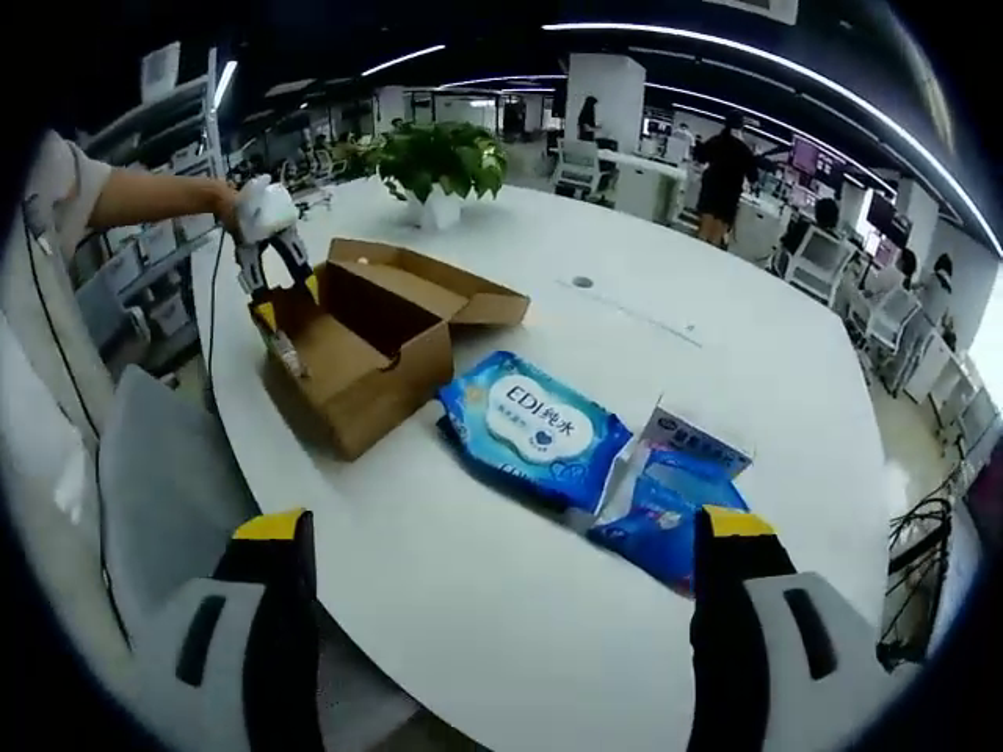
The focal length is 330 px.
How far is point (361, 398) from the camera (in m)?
0.281
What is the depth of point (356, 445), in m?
0.300
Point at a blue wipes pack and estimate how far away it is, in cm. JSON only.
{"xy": [517, 422], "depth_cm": 30.6}
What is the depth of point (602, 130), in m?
4.149
